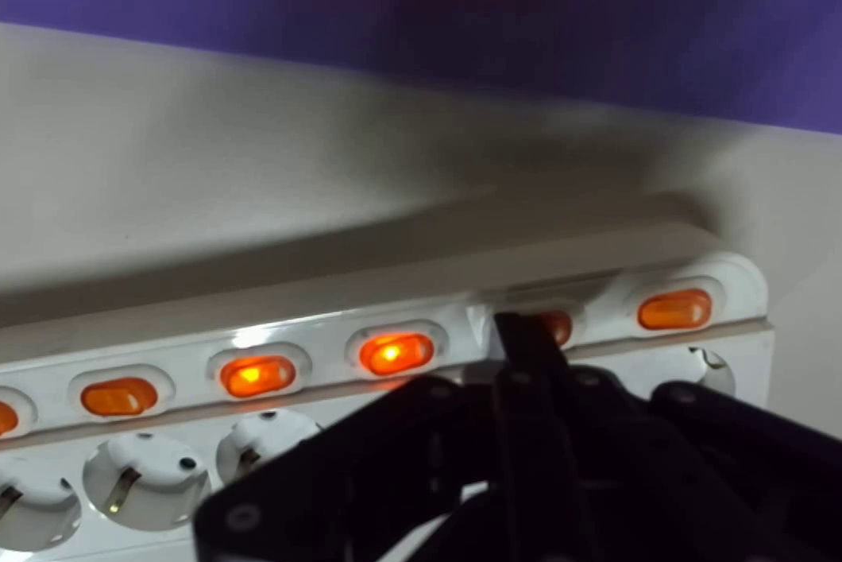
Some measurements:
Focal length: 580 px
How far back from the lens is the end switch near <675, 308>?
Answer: approx. 0.174 metres
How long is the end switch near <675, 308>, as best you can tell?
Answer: approx. 0.023 metres
